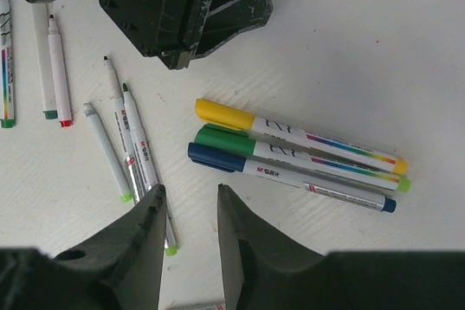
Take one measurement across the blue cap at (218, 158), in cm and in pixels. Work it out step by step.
True span ≈ 4.1 cm
Edges: (188, 150), (243, 166)
Span in the image = √((243 - 188)² + (166 - 150)²) = 57 px
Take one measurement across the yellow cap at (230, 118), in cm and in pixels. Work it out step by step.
True span ≈ 4.0 cm
Edges: (196, 108), (251, 124)
Span in the image = √((251 - 196)² + (124 - 108)²) = 57 px
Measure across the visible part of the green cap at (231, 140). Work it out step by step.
True span ≈ 4.0 cm
Edges: (197, 132), (254, 146)
Span in the image = √((254 - 197)² + (146 - 132)²) = 59 px
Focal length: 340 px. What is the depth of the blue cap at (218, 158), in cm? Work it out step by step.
Depth = focal length × true span / span in the image = 340 × 4.1 / 57 = 24.5 cm
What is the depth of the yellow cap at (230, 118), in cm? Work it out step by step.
Depth = focal length × true span / span in the image = 340 × 4.0 / 57 = 23.9 cm
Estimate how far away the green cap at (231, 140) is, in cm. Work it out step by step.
Depth = focal length × true span / span in the image = 340 × 4.0 / 59 = 23.1 cm
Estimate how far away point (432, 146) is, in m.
0.210
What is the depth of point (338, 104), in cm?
22.0
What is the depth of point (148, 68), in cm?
24.8
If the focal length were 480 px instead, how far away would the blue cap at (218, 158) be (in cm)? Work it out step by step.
Depth = focal length × true span / span in the image = 480 × 4.1 / 57 = 34.5 cm
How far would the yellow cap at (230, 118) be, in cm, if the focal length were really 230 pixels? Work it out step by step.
Depth = focal length × true span / span in the image = 230 × 4.0 / 57 = 16.1 cm
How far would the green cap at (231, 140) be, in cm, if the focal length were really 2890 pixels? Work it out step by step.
Depth = focal length × true span / span in the image = 2890 × 4.0 / 59 = 195.9 cm
